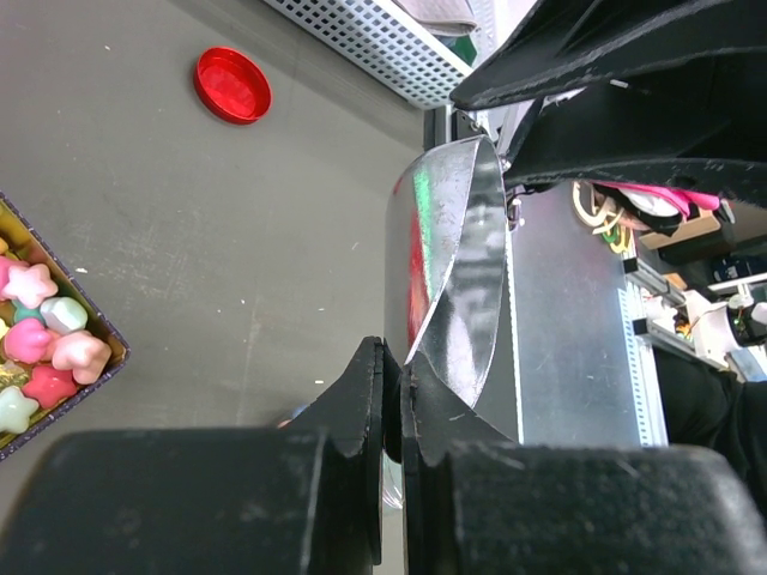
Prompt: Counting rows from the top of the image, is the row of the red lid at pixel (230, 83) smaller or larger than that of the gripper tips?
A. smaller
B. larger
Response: A.

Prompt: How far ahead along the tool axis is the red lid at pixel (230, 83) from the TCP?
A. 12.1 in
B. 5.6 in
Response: A.

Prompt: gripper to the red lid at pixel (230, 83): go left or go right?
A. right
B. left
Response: B.

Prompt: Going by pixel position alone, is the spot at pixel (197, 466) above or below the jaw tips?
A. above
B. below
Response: B.

